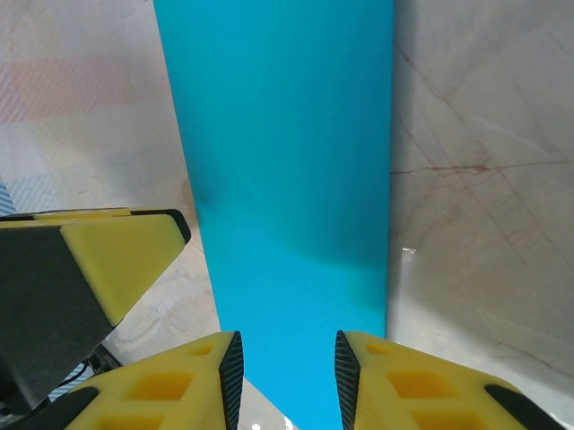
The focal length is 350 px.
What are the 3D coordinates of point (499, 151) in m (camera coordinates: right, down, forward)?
(0.044, -0.013, 0.071)

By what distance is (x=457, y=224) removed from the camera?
82mm

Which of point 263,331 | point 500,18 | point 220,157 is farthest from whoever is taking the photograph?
point 263,331

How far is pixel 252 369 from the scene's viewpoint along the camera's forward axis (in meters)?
0.183

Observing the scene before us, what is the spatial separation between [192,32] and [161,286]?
16.1 centimetres

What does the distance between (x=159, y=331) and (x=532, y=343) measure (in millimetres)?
250

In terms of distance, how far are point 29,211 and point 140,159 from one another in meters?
0.386

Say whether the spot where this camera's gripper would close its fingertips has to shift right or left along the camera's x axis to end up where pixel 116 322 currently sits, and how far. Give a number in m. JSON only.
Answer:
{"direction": "left", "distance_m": 0.055}

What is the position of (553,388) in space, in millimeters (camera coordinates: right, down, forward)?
(63, 40, 81)

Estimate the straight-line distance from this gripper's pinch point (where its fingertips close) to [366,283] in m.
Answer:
0.031

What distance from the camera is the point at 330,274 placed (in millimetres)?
115

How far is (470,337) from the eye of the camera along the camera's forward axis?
9.1cm

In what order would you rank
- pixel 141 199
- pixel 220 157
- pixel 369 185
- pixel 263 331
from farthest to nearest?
pixel 141 199 → pixel 263 331 → pixel 220 157 → pixel 369 185

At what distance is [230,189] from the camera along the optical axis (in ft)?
0.447

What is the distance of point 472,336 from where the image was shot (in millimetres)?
90

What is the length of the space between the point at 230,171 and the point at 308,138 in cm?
4.1

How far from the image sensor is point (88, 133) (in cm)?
21.7

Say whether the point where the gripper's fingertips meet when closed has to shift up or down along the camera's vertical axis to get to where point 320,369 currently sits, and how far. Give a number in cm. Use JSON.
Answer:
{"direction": "down", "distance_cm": 2.5}

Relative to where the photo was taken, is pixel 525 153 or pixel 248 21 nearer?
pixel 525 153

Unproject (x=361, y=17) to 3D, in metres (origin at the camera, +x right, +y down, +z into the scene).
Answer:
(0.018, -0.045, 0.079)

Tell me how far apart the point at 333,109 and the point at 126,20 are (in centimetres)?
10.6

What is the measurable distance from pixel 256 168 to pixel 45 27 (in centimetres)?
17.6

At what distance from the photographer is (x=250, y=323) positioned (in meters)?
0.165

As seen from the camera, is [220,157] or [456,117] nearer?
[456,117]

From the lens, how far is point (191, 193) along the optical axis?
0.523 ft

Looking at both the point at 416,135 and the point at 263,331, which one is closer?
the point at 416,135

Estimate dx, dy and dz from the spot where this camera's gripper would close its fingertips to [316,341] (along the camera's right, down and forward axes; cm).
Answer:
(1.1, 1.3, 4.1)
